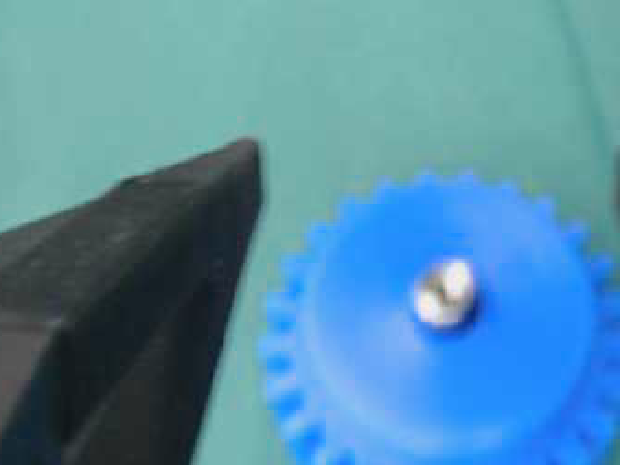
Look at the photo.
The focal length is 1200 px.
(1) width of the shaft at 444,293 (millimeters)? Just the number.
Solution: 12
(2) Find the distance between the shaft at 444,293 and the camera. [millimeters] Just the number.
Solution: 238
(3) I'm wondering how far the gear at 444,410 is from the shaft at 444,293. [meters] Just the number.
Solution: 0.023
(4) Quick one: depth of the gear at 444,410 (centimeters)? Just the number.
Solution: 23.0
